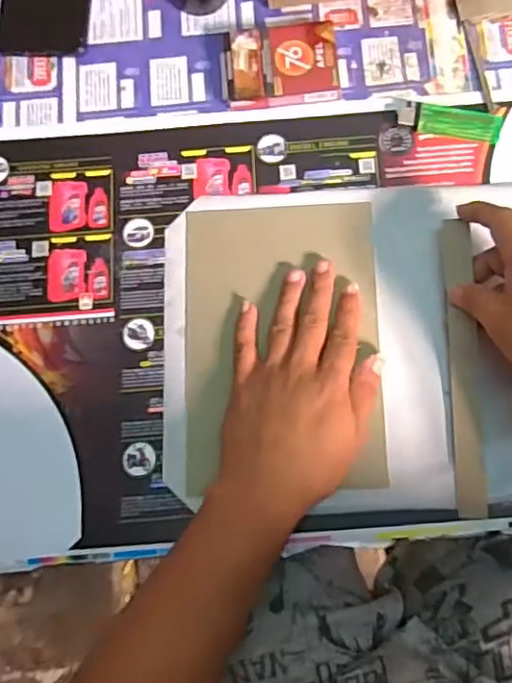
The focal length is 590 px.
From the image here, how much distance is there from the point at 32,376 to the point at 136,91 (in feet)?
0.788

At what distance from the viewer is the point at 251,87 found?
1.471ft

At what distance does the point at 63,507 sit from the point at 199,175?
263 millimetres

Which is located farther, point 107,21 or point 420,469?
point 107,21

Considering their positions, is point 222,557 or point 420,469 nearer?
point 222,557

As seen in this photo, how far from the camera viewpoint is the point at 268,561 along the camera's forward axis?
15.32 inches

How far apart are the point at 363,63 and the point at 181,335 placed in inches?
10.45

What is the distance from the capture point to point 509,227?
36.5cm

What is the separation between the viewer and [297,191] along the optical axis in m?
0.457

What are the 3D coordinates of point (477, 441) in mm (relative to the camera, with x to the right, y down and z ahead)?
(156, 69, 414)

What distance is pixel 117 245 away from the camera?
472mm

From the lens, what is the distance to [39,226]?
1.580 feet

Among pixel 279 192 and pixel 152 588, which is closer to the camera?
pixel 152 588

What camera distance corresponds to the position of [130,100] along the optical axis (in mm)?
486

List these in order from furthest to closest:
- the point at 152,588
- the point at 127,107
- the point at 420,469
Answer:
the point at 127,107 > the point at 420,469 > the point at 152,588

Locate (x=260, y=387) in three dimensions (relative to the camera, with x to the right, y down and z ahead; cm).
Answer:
(0.4, 2.9, 41.5)

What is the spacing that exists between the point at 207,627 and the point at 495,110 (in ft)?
1.355

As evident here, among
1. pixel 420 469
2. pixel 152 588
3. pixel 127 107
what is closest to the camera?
pixel 152 588

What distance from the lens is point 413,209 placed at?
0.436 meters

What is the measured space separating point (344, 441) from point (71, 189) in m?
0.290

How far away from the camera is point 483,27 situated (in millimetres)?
447

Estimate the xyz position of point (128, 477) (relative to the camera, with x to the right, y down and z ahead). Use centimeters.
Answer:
(-8.8, 9.4, 45.3)

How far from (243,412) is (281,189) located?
0.576 feet
